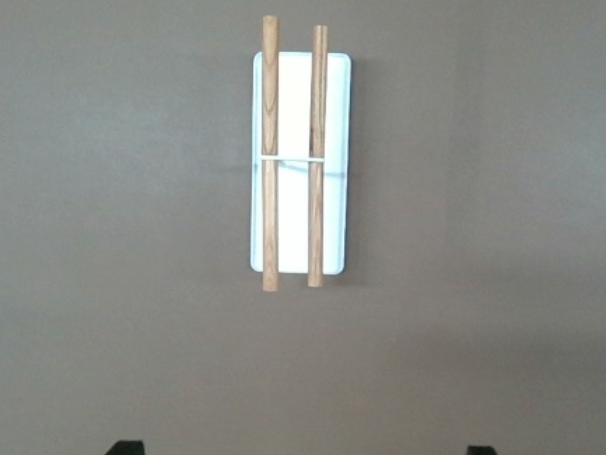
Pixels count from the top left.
From this vantage point, how far off is the point at x=581, y=409? In inches, please. Answer: 23.3in
Distance of the point at x=137, y=17 from the lens? In inches, please. Answer: 24.6in
Estimate the distance between the camera and the point at x=510, y=37. In inches, please. Answer: 23.0in
how far the point at x=154, y=370 from the point at x=137, y=17
In inches, please. Answer: 15.7in
Please tell me the depth of the point at x=314, y=438 as seen from the camera. In inches, please. Answer: 24.7in
Give me the range from the camera to the point at x=521, y=153. In inches, please. Answer: 23.2in
